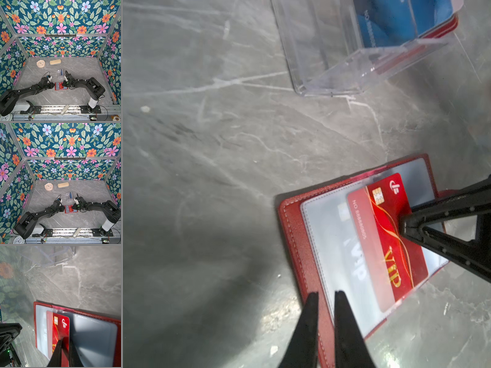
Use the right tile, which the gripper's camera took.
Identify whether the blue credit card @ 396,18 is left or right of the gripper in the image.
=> right
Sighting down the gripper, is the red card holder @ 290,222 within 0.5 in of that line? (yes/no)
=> no
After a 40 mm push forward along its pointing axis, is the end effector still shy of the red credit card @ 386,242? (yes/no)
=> yes
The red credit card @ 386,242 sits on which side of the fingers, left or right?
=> right
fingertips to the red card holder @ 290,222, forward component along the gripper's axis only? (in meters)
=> roughly 0.042 m
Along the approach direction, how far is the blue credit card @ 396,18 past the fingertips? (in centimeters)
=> roughly 10.5 cm
